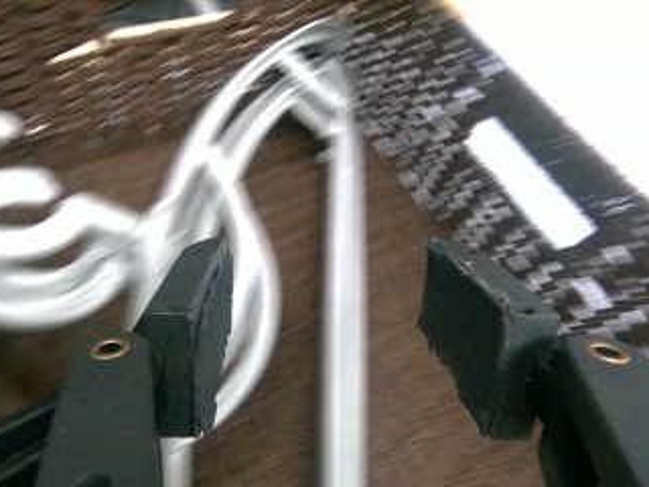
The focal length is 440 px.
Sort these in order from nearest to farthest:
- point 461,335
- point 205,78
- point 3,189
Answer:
point 461,335 < point 3,189 < point 205,78

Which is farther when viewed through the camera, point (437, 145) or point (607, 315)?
point (437, 145)

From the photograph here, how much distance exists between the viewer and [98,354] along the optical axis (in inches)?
2.51

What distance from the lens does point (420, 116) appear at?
0.293m

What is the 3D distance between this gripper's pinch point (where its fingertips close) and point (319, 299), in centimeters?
15.9

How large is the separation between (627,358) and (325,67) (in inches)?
12.06

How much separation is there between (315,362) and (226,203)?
10.7cm

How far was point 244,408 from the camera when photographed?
0.759ft

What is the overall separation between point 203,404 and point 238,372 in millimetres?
164

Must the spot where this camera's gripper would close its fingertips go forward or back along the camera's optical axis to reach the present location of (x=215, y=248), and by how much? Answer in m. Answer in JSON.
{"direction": "back", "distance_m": 0.019}

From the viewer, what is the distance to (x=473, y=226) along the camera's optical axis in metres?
0.285

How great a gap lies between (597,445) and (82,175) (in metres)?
0.303

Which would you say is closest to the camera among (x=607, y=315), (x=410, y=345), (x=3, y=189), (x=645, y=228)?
(x=3, y=189)

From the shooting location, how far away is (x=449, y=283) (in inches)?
3.69

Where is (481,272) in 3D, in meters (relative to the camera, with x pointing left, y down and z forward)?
(-0.030, 0.006, 0.087)

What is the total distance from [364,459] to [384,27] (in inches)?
10.34

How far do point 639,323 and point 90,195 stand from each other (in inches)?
12.17

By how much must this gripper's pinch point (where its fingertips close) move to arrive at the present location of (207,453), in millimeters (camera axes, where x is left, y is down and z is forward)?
(60, 99, 104)

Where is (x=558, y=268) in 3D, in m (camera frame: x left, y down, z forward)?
(-0.122, 0.013, 0.241)

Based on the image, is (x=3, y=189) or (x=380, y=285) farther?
(x=380, y=285)

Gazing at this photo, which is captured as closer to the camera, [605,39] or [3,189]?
[3,189]

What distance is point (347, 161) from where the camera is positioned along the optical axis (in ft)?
1.035

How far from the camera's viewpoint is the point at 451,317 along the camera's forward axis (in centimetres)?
9.3

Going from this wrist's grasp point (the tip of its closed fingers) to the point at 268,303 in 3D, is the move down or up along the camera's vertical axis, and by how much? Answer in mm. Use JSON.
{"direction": "down", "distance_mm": 27}

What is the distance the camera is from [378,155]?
33.7 centimetres

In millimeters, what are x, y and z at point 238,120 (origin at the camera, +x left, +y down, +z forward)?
(59, -84, 298)

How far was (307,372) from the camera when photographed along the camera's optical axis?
248 mm
